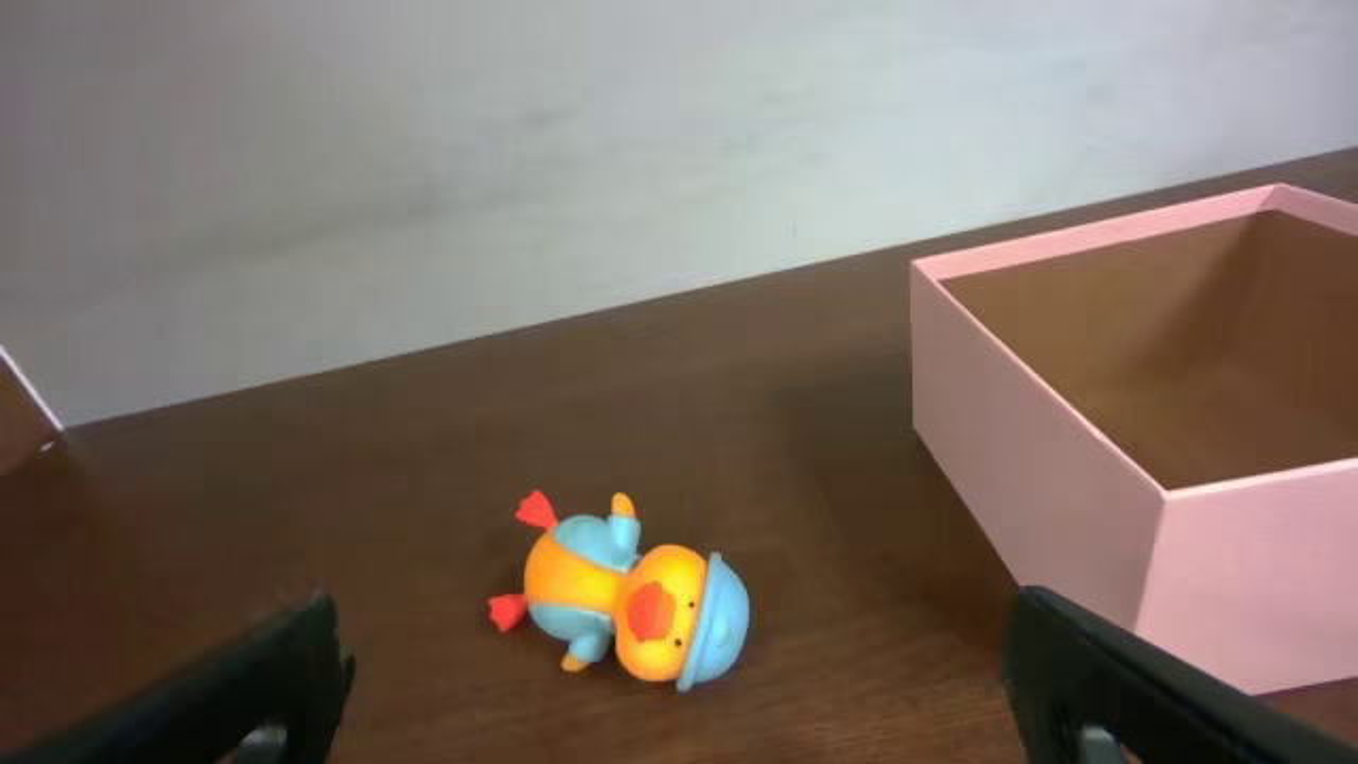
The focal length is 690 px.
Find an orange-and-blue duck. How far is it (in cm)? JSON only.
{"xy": [658, 603], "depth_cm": 26.8}
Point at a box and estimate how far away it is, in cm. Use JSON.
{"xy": [1134, 340], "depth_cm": 36.4}
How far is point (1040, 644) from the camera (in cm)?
8.6
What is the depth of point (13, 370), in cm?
60.4
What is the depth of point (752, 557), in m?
0.331
